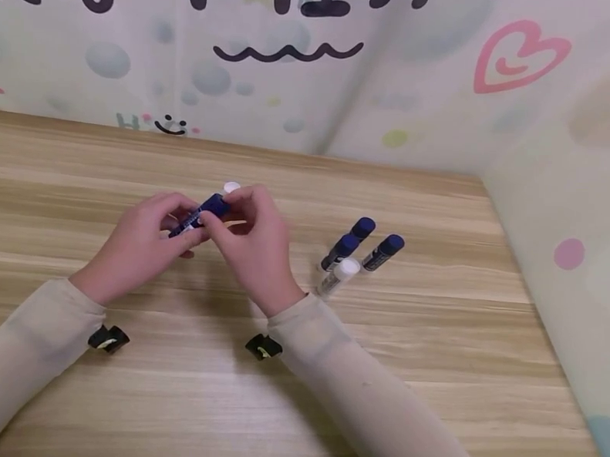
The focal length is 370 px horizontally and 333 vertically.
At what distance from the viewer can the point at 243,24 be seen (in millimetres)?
471

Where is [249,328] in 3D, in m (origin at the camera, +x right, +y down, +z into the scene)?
(-0.073, 0.146, 0.479)

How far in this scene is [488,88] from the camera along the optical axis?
0.633 metres

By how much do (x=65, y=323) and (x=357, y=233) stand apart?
37.6cm

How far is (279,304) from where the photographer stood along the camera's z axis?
373mm

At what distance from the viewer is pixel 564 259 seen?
0.612 metres

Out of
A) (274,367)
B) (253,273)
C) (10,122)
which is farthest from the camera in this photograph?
(10,122)

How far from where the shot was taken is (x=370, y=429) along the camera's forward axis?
1.193ft

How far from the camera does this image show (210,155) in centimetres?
64.5

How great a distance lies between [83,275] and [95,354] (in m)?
0.132

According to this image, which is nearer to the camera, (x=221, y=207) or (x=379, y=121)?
(x=221, y=207)

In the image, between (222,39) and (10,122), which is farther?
(10,122)

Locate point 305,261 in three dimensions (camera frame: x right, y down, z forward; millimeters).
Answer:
(0, 56, 576)

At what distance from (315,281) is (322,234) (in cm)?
9.6

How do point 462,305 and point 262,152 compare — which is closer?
point 462,305

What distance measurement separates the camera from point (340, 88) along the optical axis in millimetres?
586

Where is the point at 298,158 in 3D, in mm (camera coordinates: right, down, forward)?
(-13, -146, 704)

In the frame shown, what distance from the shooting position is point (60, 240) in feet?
1.547

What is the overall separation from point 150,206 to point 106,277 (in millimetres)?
91

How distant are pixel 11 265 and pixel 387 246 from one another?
505mm

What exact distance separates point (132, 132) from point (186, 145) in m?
0.097

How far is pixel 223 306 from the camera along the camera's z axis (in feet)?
1.612

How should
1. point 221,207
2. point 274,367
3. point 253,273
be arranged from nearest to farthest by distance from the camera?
point 253,273 < point 221,207 < point 274,367
